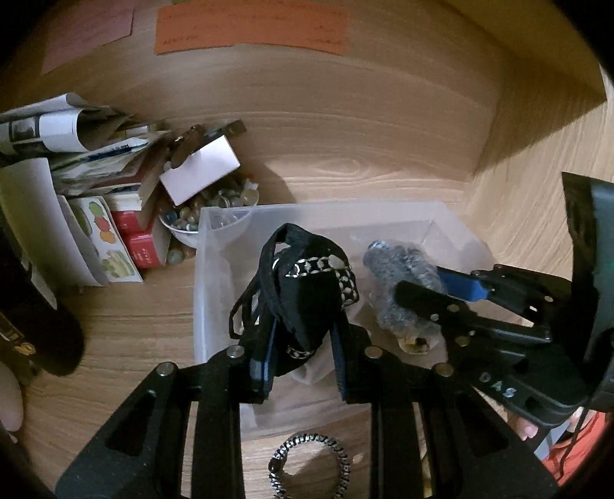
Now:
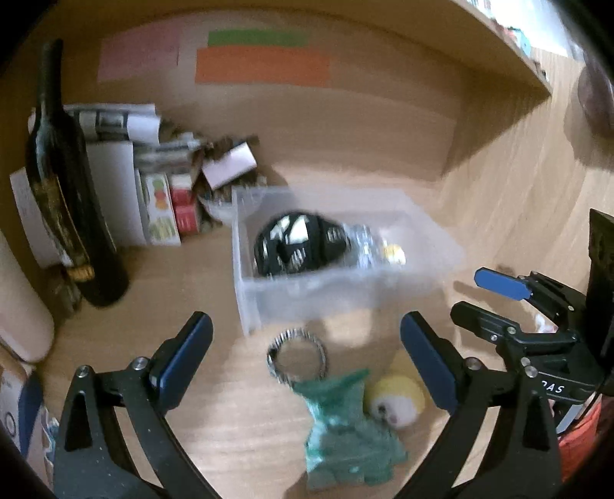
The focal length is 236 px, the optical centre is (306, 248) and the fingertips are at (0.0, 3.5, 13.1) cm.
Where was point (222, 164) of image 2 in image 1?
[188, 169]
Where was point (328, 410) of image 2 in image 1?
out of view
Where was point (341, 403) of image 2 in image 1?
out of view
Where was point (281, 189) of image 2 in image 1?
[276, 205]
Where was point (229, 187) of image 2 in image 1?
[201, 201]
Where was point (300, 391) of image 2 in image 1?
out of view
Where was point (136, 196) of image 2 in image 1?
[69, 228]
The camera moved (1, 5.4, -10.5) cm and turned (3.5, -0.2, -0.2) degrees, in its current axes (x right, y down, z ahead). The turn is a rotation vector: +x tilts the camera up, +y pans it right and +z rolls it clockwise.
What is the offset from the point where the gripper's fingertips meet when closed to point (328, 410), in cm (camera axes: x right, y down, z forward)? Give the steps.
Match in image 1: out of view, so can't triangulate
Depth ≈ 14.3 cm
Right of the camera ≈ 1.6 cm
Down from the camera ≈ 11.9 cm
From the fingertips = (right, down, depth) − fingertips = (1.6, 11.9, 14.3) − (0.0, 3.5, 13.1) = (1.6, 8.4, 1.2) cm
Would closing now pinch that exact spot? no
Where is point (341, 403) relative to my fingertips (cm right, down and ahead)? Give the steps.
Match in image 1: out of view, so can't triangulate
Depth ≈ 14.0 cm
Right of the camera ≈ 2.5 cm
Down from the camera ≈ 11.0 cm
From the fingertips = (right, down, depth) − fingertips = (2.5, 11.0, 14.0) − (0.0, 3.5, 13.1) = (2.5, 7.5, 0.9) cm
Would closing now pinch that exact spot? no
